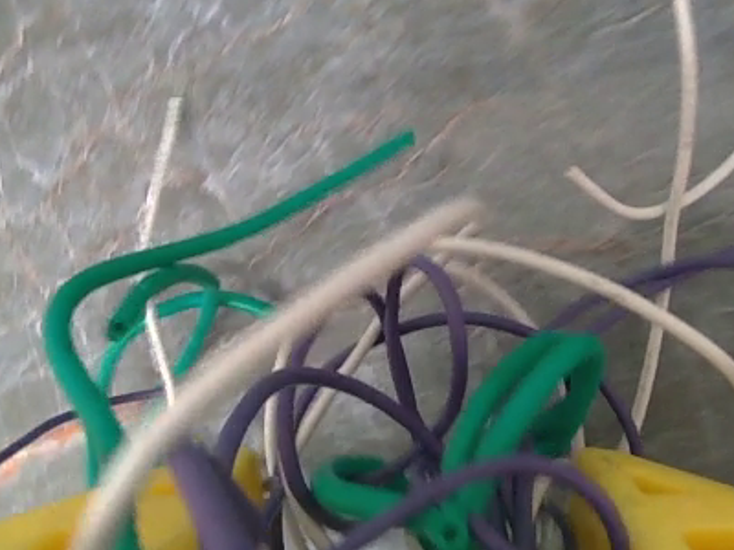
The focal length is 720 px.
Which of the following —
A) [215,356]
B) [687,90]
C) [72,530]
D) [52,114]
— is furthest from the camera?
[52,114]

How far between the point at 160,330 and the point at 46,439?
0.135ft

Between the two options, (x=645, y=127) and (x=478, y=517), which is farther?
(x=645, y=127)

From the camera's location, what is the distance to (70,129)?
0.552 feet

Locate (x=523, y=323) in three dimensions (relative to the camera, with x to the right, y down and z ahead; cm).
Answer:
(2.7, 0.8, 12.2)

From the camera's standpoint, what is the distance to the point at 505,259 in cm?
12.5

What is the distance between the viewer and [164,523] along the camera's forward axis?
7.5cm

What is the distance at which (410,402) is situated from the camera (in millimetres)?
119

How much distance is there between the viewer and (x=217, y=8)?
5.93 inches

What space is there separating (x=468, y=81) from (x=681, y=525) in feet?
0.27

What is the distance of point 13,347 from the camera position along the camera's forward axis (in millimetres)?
176

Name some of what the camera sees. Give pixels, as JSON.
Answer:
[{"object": "green strand", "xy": [279, 213]}]

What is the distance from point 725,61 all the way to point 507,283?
0.167 feet

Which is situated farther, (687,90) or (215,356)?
(215,356)

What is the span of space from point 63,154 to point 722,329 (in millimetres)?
144

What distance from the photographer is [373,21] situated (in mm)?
135

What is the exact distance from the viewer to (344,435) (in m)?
0.14

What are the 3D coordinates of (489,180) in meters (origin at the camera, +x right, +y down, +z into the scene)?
(0.022, -0.017, 0.126)
